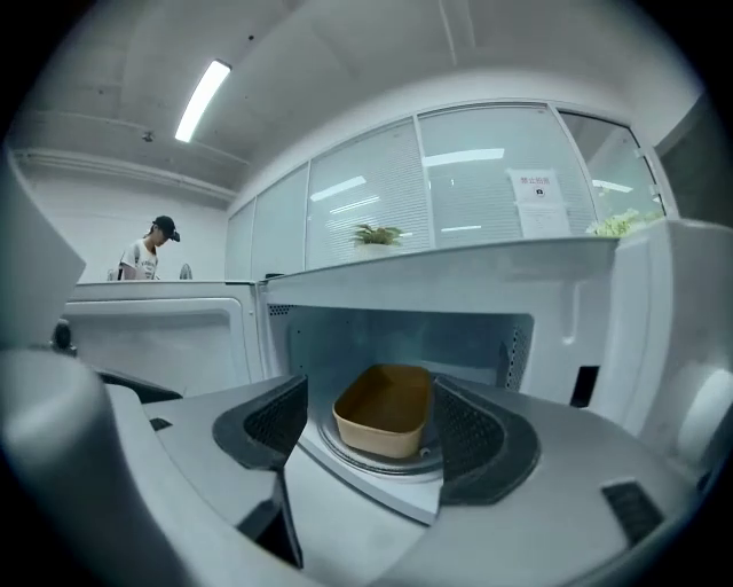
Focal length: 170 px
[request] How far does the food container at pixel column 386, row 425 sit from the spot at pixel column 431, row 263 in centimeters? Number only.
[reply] 23.4
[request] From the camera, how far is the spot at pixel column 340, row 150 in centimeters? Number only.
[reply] 135.1
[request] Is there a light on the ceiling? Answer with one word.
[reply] Yes
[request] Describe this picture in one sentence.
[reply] A gripper's two dark-padded jaws reach toward an open tan container inside an open white microwave, with a person in a dark cap in the background.
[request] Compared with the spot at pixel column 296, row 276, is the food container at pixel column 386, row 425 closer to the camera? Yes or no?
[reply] No.
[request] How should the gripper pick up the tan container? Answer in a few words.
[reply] Gently, by its opposite sides, keeping it level.
